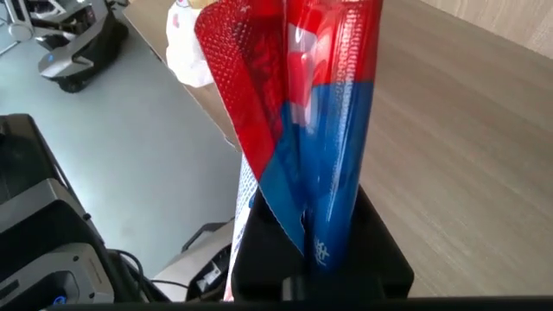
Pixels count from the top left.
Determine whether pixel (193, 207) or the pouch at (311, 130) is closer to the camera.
the pouch at (311, 130)
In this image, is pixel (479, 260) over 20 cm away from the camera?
yes
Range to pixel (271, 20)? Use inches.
The camera is 2.5 in from pixel (271, 20).
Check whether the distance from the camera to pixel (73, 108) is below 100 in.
yes
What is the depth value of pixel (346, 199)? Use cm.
Depth: 6.8 cm.
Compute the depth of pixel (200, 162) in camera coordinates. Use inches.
Estimated at 54.5 in.
